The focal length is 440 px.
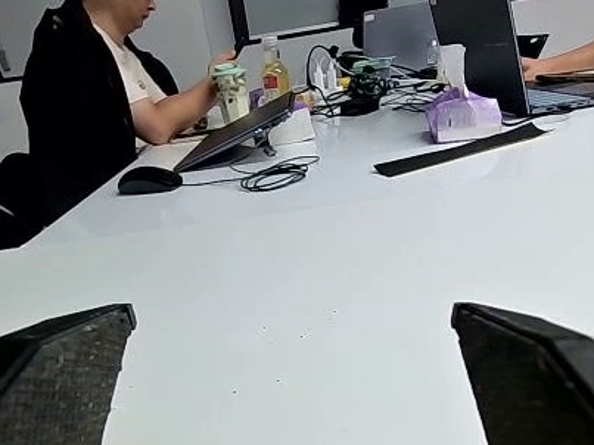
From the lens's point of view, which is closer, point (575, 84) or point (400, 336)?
point (400, 336)

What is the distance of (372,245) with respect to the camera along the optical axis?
1.415 ft

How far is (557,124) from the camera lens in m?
0.757

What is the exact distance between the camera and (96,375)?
0.079 m

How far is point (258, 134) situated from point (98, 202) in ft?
1.093

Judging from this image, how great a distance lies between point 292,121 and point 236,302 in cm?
57.3

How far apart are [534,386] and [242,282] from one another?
34.2cm

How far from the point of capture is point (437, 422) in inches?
8.65

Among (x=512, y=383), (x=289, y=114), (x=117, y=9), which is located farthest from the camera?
(x=117, y=9)

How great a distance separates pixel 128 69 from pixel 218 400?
1058 millimetres

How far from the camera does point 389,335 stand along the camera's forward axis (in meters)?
0.294

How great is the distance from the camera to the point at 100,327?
8.3 cm

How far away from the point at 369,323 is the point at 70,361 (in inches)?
10.23

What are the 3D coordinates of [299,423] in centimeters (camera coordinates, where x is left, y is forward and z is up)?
(-0.2, 22.9, -10.9)

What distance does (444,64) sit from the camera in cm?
74.4

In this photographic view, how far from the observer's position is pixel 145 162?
38.10 inches

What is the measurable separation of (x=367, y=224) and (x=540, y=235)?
0.518 ft

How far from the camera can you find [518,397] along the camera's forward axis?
0.233 feet

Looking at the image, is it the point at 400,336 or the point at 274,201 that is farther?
the point at 274,201

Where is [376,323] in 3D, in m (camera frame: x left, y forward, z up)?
(-0.056, 0.309, -0.071)

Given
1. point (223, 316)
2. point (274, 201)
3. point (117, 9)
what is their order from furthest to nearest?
point (117, 9) > point (274, 201) > point (223, 316)

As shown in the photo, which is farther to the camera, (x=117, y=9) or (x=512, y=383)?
(x=117, y=9)

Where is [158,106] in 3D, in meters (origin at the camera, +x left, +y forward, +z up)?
(0.325, 1.083, 0.266)
